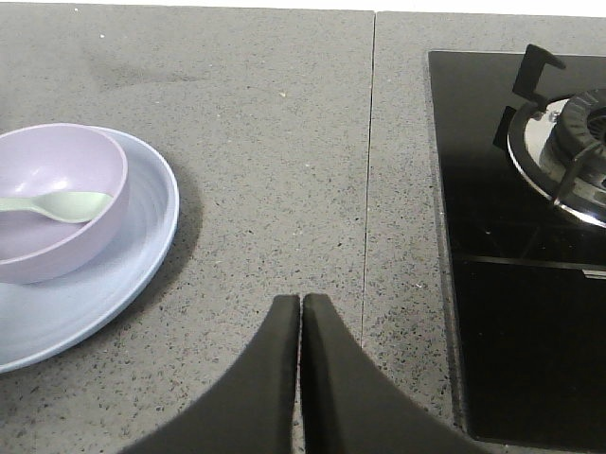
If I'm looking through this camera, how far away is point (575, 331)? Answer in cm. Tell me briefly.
Roughly 29.6cm from the viewpoint.

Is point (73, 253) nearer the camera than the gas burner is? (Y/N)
Y.

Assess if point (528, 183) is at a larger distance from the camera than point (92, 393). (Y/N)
Y.

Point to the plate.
(142, 246)

